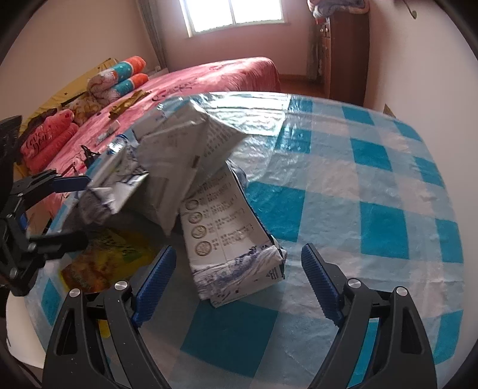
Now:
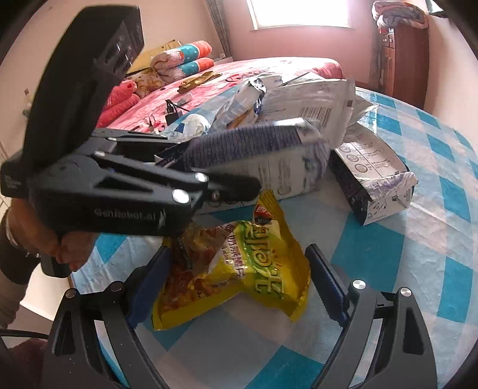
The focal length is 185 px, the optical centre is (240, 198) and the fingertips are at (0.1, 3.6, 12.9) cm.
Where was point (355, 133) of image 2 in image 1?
[219, 183]
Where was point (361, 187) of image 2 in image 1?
[195, 278]
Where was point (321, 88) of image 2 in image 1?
[171, 141]
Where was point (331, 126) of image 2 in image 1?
[166, 202]
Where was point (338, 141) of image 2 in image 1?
[170, 225]
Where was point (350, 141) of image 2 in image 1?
[207, 199]
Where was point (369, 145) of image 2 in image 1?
[228, 204]
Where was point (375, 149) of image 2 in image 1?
[234, 210]
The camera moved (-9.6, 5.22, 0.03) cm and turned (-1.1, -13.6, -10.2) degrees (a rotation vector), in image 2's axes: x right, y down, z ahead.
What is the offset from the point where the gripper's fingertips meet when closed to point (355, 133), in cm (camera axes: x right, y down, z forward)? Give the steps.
In image 1: (219, 183)
Lens distortion: too large to triangulate
Depth by eye ≈ 15.0 cm
Right of the camera ≈ 11.6 cm
Down from the camera ≈ -6.5 cm
Offset = (right, down, depth) - fingertips = (11.6, -6.5, 15.0) - (0.1, 3.6, 12.9) = (11.5, -10.1, 2.1) cm
Would the fingertips close on that exact spot? no
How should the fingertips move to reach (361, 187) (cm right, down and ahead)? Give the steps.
In image 1: (195, 278)
Lens distortion: too large to triangulate
Depth by eye ≈ 11.0 cm
Right of the camera ≈ 8.5 cm
Down from the camera ≈ -0.8 cm
Offset = (right, down, depth) - fingertips = (8.5, -0.8, 11.0) - (0.1, 3.6, 12.9) = (8.4, -4.4, -1.9) cm
Would the fingertips close on that exact spot? no
